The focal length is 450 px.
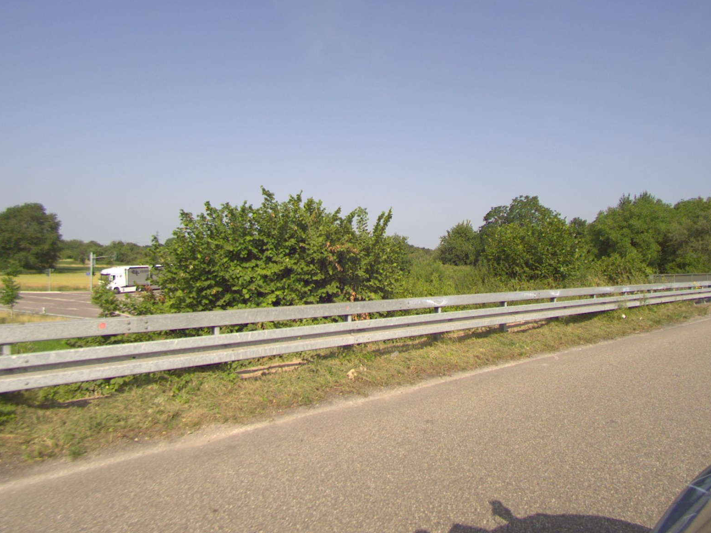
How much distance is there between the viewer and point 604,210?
5846cm

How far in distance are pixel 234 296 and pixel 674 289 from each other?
43.6 ft

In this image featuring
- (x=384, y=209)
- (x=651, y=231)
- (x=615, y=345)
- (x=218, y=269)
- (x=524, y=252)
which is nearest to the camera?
(x=615, y=345)

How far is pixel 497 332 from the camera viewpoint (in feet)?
29.0

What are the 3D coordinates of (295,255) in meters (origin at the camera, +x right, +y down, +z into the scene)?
(-1.36, -0.24, 10.13)

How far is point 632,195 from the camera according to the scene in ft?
204

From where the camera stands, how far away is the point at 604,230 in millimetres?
58962

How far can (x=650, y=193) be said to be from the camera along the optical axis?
197 ft

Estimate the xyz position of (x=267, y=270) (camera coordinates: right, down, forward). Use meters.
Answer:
(-1.94, 0.08, 9.86)

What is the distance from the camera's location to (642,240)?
5411 cm

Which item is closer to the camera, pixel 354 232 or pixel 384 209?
pixel 354 232

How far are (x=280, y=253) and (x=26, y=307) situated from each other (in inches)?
2302

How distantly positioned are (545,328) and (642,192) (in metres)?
63.0

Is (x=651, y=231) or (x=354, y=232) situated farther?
(x=651, y=231)

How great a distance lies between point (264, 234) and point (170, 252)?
2273 millimetres

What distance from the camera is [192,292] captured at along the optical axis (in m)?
8.95

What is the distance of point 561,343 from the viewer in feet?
28.0

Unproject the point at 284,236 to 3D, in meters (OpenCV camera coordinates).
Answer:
(-1.63, -0.67, 10.25)

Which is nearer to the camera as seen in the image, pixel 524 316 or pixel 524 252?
pixel 524 316

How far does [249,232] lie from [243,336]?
2.60 metres

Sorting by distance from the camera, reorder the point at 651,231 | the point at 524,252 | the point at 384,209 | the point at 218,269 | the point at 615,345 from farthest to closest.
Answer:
1. the point at 651,231
2. the point at 524,252
3. the point at 384,209
4. the point at 218,269
5. the point at 615,345

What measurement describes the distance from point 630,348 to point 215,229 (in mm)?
8294

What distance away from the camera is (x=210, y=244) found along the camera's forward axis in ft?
32.6
